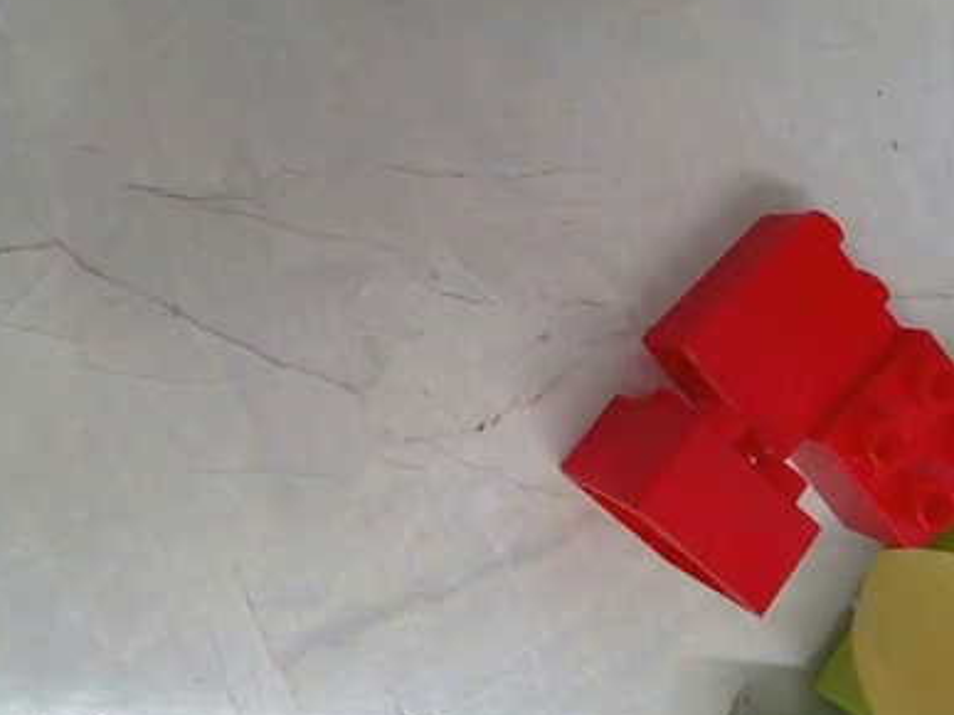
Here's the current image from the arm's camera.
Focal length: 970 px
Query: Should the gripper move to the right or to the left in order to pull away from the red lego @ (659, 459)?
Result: left
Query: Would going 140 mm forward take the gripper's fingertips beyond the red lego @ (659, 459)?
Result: Yes.
